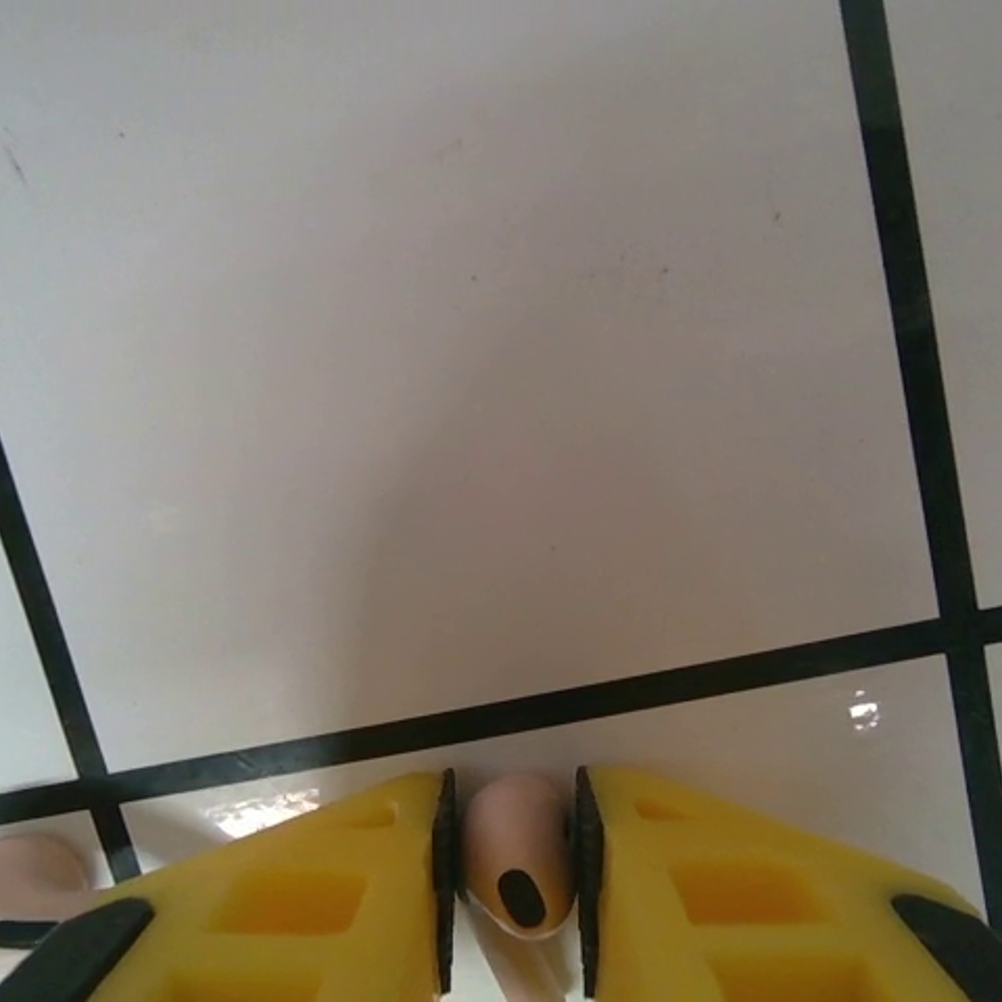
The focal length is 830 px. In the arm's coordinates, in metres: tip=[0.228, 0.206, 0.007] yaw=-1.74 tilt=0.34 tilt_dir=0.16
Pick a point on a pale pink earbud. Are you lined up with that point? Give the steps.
Pale pink earbud: at (516, 875)
Spot straight below the gripper: (516, 813)
Offset right in the picture ≈ 0.001 m
Offset up in the picture ≈ -0.004 m
Picture right, in the arm's axes = (cos(yaw), sin(yaw)) = (cos(-1.74), sin(-1.74)) = (-0.168, -0.986)
Picture up, in the arm's axes = (-sin(yaw), cos(yaw)) = (0.986, -0.168)
Move = offset right × picture right + offset up × picture up = 0.001 × (-0.168, -0.986) + (-0.004) × (0.986, -0.168) = (-0.004, 0.000) m
Target = tip + move = (0.228, 0.206) + (-0.004, 0.000) = (0.224, 0.206) m
Distance to move = √((-0.004)² + 0.000²) = 0.004 m
Lined up (within 0.02 m)? 0.004 < 0.02, so yes
